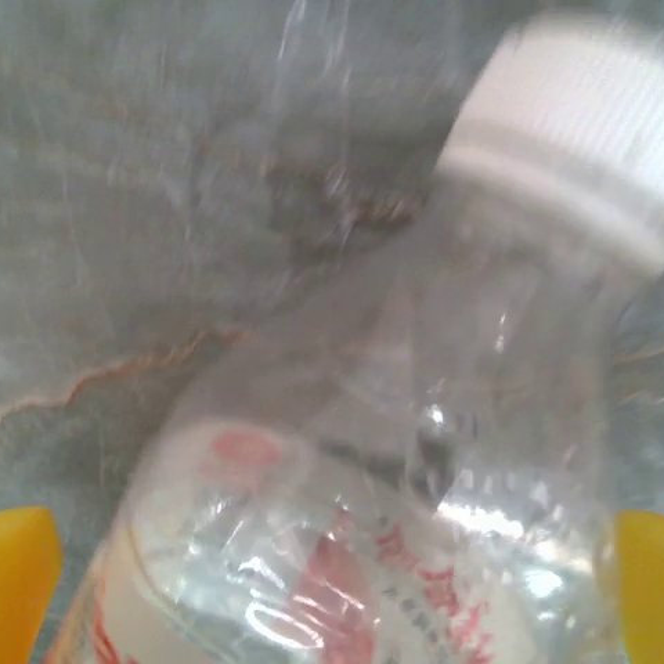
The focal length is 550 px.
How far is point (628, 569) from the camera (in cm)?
8.6
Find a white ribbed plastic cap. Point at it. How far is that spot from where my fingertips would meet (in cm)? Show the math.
Where the fingertips would meet: at (326, 534), depth ≈ 9.4 cm
White ribbed plastic cap: at (595, 118), depth ≈ 9.1 cm
Forward = object depth - fingertip depth = 9.1 - 9.4 = -0.3 cm
Right of the fingertips ≈ 4.5 cm
Down from the fingertips ≈ -7.1 cm
Distance = √(forward² + right² + down²) = √((-0.3)² + 4.5² + (-7.1)²) = 8.4 cm
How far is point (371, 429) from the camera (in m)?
0.10
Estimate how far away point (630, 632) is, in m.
0.09
